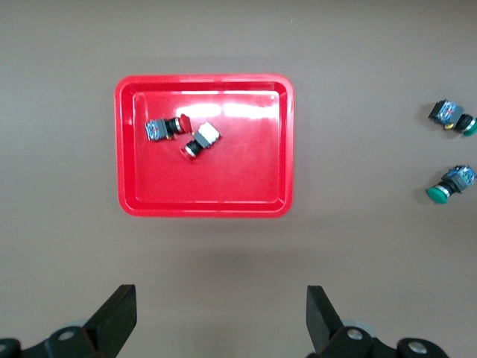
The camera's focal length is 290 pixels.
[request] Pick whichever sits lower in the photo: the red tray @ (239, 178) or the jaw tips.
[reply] the jaw tips
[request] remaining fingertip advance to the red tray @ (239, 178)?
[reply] approx. 0.407 m
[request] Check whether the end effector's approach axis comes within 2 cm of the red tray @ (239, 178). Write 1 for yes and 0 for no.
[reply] 0
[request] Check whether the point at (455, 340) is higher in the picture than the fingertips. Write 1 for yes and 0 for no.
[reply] 0
